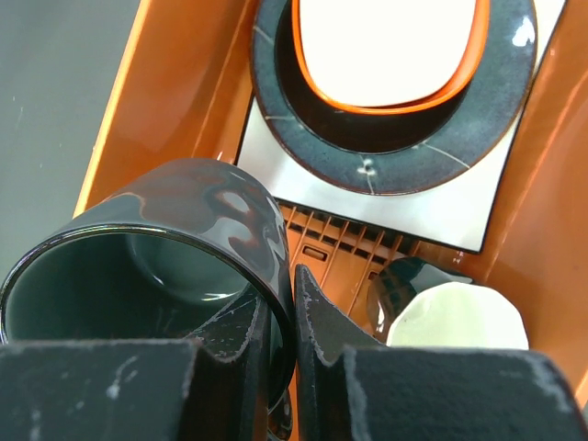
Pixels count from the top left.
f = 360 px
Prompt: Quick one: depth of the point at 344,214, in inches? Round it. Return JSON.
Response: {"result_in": 12}

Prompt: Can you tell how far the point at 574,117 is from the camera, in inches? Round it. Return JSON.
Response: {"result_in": 10}

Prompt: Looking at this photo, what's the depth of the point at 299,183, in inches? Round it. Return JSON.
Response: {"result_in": 12}

